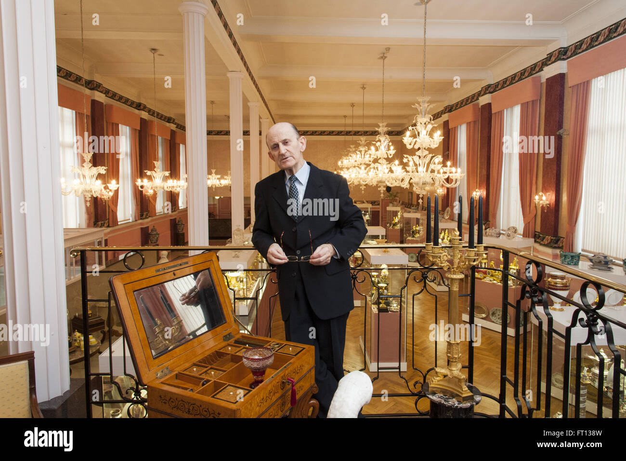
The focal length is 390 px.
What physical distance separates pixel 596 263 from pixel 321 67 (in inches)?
288

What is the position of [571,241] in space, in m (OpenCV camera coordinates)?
(4.64, 0.20, 6.94)

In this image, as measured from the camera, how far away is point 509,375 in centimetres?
511

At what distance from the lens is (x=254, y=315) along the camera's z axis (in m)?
4.88

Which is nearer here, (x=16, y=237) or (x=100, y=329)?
(x=16, y=237)

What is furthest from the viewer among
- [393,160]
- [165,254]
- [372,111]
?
[393,160]

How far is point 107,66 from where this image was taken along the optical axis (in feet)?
30.9

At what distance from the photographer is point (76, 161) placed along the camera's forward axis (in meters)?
9.24

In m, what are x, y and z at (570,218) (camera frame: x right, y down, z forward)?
(4.64, -0.21, 6.97)

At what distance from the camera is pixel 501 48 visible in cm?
849

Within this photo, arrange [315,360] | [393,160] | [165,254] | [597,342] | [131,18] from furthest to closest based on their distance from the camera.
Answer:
[393,160], [165,254], [131,18], [597,342], [315,360]

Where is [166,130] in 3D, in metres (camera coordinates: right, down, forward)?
(-5.56, -3.80, 14.71)

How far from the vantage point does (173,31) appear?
6352 mm

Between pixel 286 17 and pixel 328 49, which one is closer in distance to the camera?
pixel 286 17

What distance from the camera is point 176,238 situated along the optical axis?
16391 millimetres

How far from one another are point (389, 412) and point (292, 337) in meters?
2.79

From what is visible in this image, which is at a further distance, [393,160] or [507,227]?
[393,160]

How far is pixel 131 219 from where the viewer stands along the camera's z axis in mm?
12297

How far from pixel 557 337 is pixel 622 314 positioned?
0.67 metres

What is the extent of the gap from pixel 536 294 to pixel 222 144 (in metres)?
19.2

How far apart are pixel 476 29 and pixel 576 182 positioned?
10.8ft

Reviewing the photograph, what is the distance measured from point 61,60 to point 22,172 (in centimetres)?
783

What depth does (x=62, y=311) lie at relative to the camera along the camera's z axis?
2145mm
